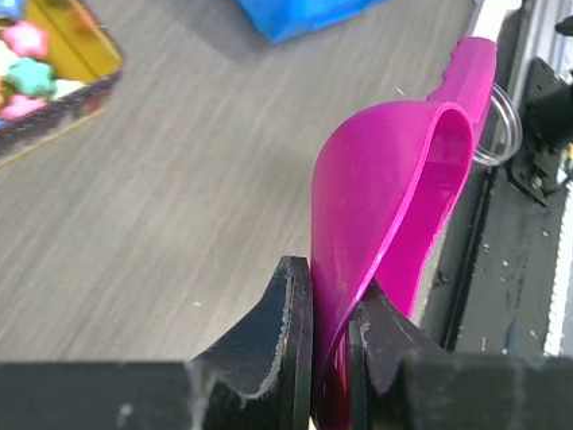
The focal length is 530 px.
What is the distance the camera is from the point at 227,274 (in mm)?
367

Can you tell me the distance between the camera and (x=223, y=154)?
39.1 centimetres

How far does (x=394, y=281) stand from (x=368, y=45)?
1.244 feet

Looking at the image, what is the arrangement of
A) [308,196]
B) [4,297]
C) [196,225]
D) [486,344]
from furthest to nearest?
1. [486,344]
2. [308,196]
3. [196,225]
4. [4,297]

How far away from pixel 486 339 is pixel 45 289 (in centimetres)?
35.5

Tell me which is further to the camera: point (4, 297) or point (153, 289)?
point (153, 289)

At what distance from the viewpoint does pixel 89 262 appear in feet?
1.078

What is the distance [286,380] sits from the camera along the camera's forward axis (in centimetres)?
7.0

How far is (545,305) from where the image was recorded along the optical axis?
51.1 cm

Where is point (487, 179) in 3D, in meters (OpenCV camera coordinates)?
(0.211, -0.037, 0.538)

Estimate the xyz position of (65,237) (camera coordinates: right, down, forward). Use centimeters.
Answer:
(-13.0, 1.3, 32.6)

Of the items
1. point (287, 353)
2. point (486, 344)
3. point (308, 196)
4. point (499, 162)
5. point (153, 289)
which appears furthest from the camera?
point (499, 162)

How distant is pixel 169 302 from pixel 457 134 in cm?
23.3

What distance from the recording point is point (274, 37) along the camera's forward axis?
0.409 metres

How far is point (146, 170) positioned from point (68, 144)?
49 mm

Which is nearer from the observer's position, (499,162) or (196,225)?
(196,225)

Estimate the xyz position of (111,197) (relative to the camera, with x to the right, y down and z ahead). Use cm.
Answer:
(-11.0, -1.1, 34.5)

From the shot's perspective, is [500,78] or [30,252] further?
[500,78]

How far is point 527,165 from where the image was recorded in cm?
55.3

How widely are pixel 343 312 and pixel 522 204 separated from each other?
1.628ft

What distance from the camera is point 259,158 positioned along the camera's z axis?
15.92 inches

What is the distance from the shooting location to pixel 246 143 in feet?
1.322

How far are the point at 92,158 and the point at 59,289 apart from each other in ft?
0.275
